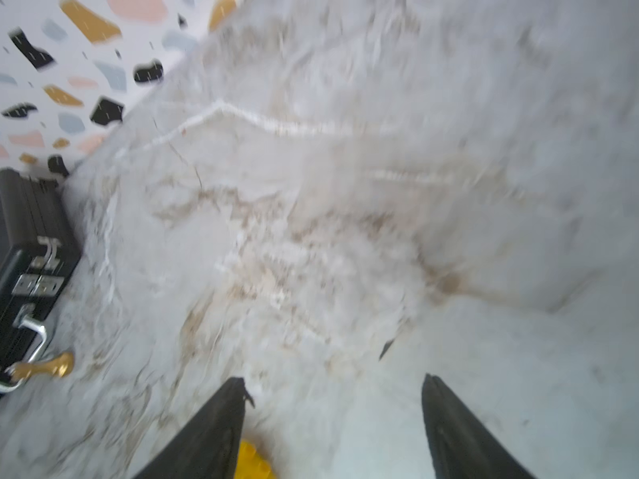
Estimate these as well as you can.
Input: To get my fingers lined up with the black case located at 19,250, which way and how far do I move sideways?
Output: Around 0.39 m left.
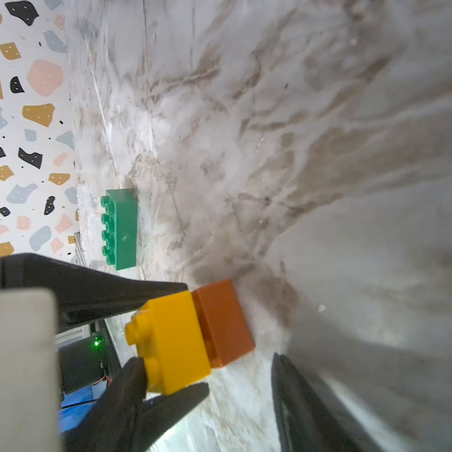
Input: To get my fingers lined up with the yellow lego brick, which way and how far do I move sideways?
Output: Around 0.02 m left.
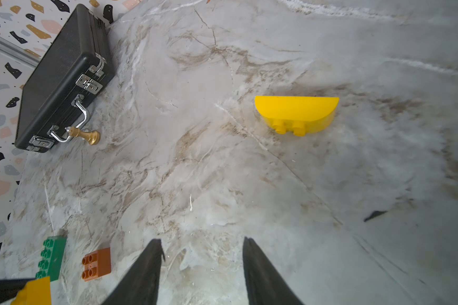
Input: To get my fingers lined up with the orange-brown brick, which way and how far do I move sideways?
Output: Around 0.15 m left.
